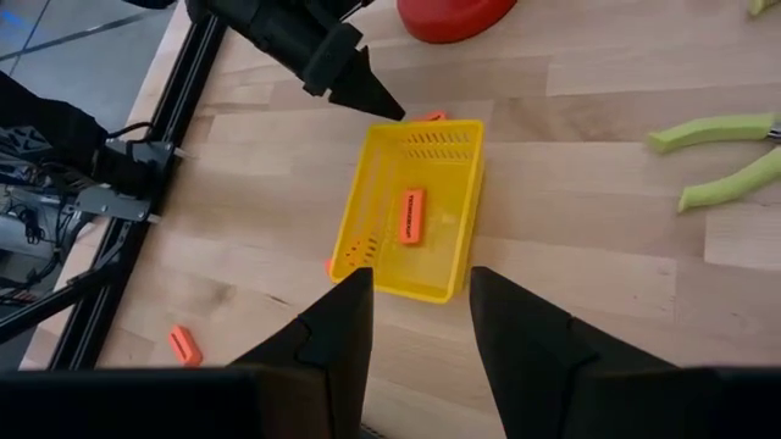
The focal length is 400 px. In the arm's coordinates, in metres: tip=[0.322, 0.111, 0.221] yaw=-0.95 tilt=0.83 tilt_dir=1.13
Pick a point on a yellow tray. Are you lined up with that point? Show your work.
Yellow tray: at (421, 154)
Spot straight below the gripper: (547, 333)
Offset right in the image ~ -0.092 m
Offset up in the image ~ 0.169 m
Image right, in the arm's axes = (cos(yaw), sin(yaw)) = (cos(-0.95), sin(-0.95)) = (0.582, -0.813)
Image up, in the arm's axes = (-sin(yaw), cos(yaw)) = (0.813, 0.582)
Move = offset right * image right + offset up * image up = -0.092 * (0.582, -0.813) + 0.169 * (0.813, 0.582) = (0.084, 0.173) m
Target = tip + move = (0.322, 0.111) + (0.084, 0.173) = (0.406, 0.284) m
Length of the move = sqrt(0.084**2 + 0.173**2) = 0.192 m
Lined up (within 0.02 m)? 0.192 >= 0.02, so no
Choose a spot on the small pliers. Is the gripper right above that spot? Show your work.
Small pliers: at (725, 128)
Spot straight below the gripper: (547, 333)
Offset right in the image ~ 0.140 m
Offset up in the image ~ 0.135 m
Image right, in the arm's axes = (cos(yaw), sin(yaw)) = (cos(-0.95), sin(-0.95)) = (0.582, -0.813)
Image up, in the arm's axes = (-sin(yaw), cos(yaw)) = (0.813, 0.582)
Move = offset right * image right + offset up * image up = 0.140 * (0.582, -0.813) + 0.135 * (0.813, 0.582) = (0.191, -0.035) m
Target = tip + move = (0.322, 0.111) + (0.191, -0.035) = (0.513, 0.076) m
Length of the move = sqrt(0.191**2 + (-0.035)**2) = 0.194 m
Lined up (within 0.02 m)? 0.194 >= 0.02, so no
